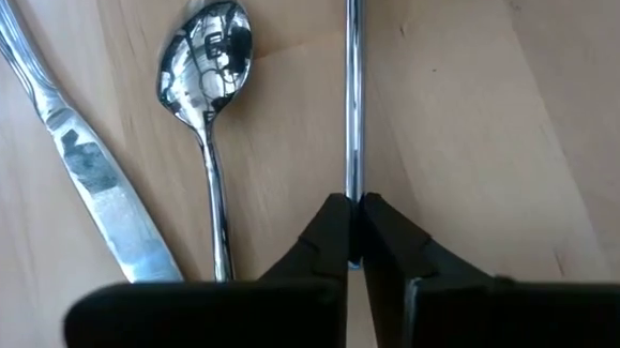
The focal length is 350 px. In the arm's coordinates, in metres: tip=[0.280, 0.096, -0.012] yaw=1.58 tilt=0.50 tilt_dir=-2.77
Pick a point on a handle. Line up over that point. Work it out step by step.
Handle: pixel (16, 44)
Going straight down, the gripper lands at: (358, 214)
Error right in the picture ≈ -0.128 m
Error up in the picture ≈ 0.062 m
Picture right, in the arm's axes = (cos(yaw), sin(yaw)) = (cos(1.58), sin(1.58)) = (-0.009, 1.000)
Picture up, in the arm's axes = (-sin(yaw), cos(yaw)) = (-1.000, -0.009)
Move = error right × picture right + error up × picture up = -0.128 × (-0.009, 1.000) + 0.062 × (-1.000, -0.009) = (-0.061, -0.129) m
Target = tip + move = (0.280, 0.096) + (-0.061, -0.129) = (0.219, -0.033) m
Distance to move = √((-0.061)² + (-0.129)²) = 0.143 m
Lined up already (within 0.02 m)? 0.143 ≥ 0.02, so no
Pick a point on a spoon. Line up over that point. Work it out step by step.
Spoon: pixel (207, 57)
Going straight down, the gripper lands at: (358, 214)
Error right in the picture ≈ -0.047 m
Error up in the picture ≈ 0.049 m
Picture right, in the arm's axes = (cos(yaw), sin(yaw)) = (cos(1.58), sin(1.58)) = (-0.009, 1.000)
Picture up, in the arm's axes = (-sin(yaw), cos(yaw)) = (-1.000, -0.009)
Move = error right × picture right + error up × picture up = -0.047 × (-0.009, 1.000) + 0.049 × (-1.000, -0.009) = (-0.049, -0.047) m
Target = tip + move = (0.280, 0.096) + (-0.049, -0.047) = (0.231, 0.049) m
Distance to move = √((-0.049)² + (-0.047)²) = 0.068 m
Lined up already (within 0.02 m)? 0.068 ≥ 0.02, so no
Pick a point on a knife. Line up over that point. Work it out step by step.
Knife: pixel (125, 225)
Going straight down, the gripper lands at: (358, 214)
Error right in the picture ≈ -0.078 m
Error up in the picture ≈ -0.004 m
Picture right, in the arm's axes = (cos(yaw), sin(yaw)) = (cos(1.58), sin(1.58)) = (-0.009, 1.000)
Picture up, in the arm's axes = (-sin(yaw), cos(yaw)) = (-1.000, -0.009)
Move = error right × picture right + error up × picture up = -0.078 × (-0.009, 1.000) + (-0.004) × (-1.000, -0.009) = (0.005, -0.078) m
Target = tip + move = (0.280, 0.096) + (0.005, -0.078) = (0.285, 0.018) m
Distance to move = √(0.005² + (-0.078)²) = 0.078 m
Lined up already (within 0.02 m)? 0.078 ≥ 0.02, so no
